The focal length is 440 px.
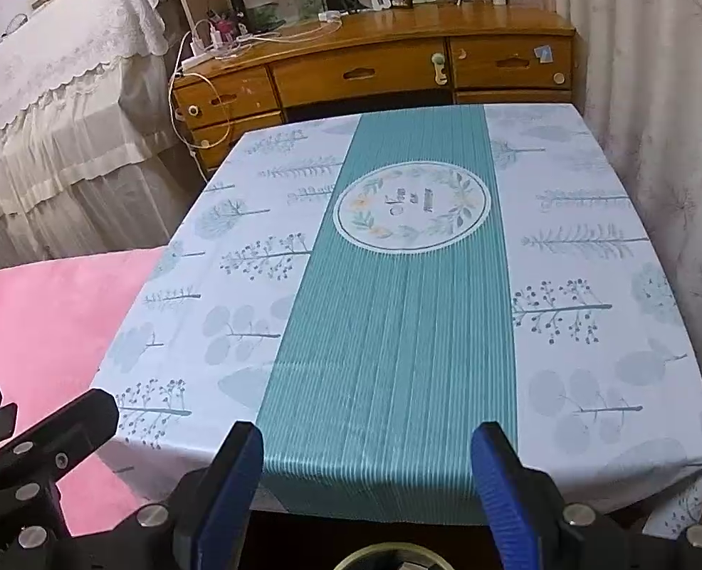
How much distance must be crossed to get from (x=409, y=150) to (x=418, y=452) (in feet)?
1.913

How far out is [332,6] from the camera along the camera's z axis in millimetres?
1678

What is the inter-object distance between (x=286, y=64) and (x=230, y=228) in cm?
90.4

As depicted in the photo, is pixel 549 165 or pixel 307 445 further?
pixel 549 165

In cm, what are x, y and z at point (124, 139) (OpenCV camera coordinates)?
(-87.8, -57.7, 148.7)

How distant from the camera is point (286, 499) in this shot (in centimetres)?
46.5

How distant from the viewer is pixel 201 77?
1.408m

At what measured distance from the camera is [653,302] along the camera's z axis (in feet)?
1.518

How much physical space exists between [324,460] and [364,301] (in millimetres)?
213

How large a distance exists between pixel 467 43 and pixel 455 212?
2.974 ft

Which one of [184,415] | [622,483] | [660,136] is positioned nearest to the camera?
[622,483]

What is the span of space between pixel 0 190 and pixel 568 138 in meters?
2.429

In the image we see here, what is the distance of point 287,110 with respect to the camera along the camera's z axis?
1.478m

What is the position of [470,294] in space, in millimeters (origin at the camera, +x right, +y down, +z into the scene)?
(148, 11, 532)

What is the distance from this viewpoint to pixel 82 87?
4.728 ft

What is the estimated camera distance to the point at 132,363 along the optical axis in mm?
557

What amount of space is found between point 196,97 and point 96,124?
1.425ft

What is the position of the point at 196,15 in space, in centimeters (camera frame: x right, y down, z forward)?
(-66.1, -115.9, 153.7)

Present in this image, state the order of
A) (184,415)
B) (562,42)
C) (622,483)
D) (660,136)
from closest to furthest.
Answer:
(622,483) < (184,415) < (660,136) < (562,42)

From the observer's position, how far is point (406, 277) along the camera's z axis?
1.883ft

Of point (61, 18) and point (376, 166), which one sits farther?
point (61, 18)

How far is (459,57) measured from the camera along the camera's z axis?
1.265 metres

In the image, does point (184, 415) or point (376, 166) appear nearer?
point (184, 415)
